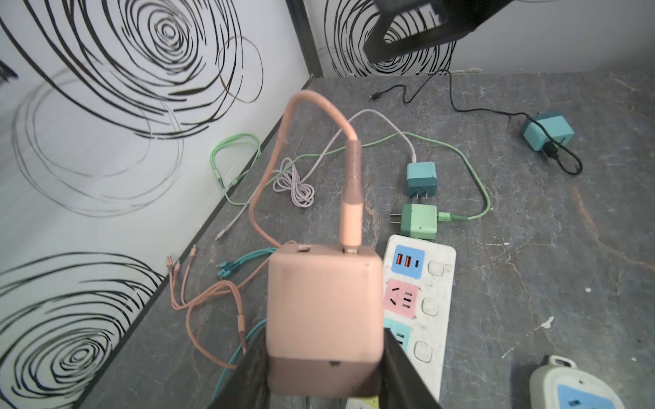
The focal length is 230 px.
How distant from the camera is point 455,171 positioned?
14.01 inches

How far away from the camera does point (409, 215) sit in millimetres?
313

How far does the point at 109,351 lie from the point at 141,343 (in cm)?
9.2

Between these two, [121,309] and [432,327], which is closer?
[432,327]

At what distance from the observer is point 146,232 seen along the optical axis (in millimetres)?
411

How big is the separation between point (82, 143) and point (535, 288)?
604mm

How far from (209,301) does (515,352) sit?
401 mm

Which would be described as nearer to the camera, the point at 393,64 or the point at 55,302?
the point at 55,302

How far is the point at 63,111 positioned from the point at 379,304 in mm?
452

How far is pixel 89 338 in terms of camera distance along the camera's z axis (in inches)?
14.65

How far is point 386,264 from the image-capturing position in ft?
0.931

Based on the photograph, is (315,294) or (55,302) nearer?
(315,294)

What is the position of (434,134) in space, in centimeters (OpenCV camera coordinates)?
(19.4, -12.2, 40.5)

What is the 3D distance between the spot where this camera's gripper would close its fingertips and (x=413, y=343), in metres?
0.185

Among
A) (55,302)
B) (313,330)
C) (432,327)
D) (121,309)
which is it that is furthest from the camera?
(121,309)

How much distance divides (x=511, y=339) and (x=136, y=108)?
1.901 feet

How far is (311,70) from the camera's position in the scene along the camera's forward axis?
26.36 inches

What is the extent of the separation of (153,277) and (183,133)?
0.860ft

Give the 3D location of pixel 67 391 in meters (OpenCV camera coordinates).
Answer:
(-0.409, 0.271, 0.359)

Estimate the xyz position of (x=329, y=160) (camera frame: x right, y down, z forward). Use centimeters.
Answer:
(0.7, -8.7, 45.1)

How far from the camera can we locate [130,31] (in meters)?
0.337

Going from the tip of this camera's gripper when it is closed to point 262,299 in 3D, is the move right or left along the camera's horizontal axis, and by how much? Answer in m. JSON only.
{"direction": "left", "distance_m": 0.094}

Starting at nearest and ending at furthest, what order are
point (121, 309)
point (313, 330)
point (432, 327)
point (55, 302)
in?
1. point (313, 330)
2. point (432, 327)
3. point (55, 302)
4. point (121, 309)

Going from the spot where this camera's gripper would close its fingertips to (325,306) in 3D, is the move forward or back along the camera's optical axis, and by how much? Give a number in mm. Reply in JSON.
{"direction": "back", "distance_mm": 18}

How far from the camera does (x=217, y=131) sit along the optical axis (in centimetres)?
48.1

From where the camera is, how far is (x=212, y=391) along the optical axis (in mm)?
295

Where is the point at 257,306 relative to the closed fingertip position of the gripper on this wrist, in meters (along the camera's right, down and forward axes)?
(-0.099, 0.085, 0.243)
